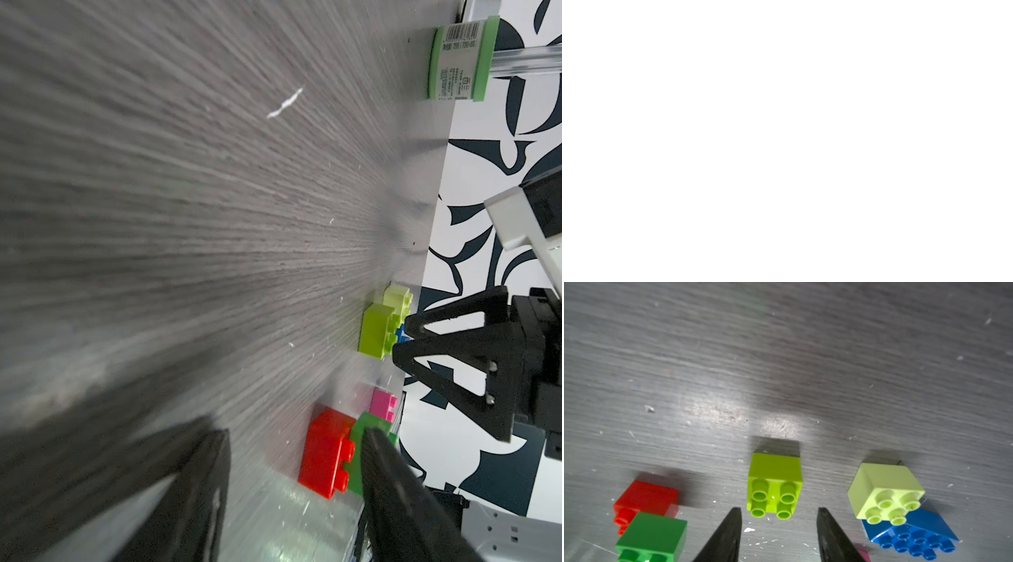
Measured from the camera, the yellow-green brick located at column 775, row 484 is 9.4 cm away.
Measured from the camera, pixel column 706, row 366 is 7.8 cm away.
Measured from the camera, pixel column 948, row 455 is 11.1 cm away.
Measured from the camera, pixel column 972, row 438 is 10.4 cm away.
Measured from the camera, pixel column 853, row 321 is 7.0 cm away.
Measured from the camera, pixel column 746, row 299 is 6.5 cm away.
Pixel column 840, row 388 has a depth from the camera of 8.5 cm.
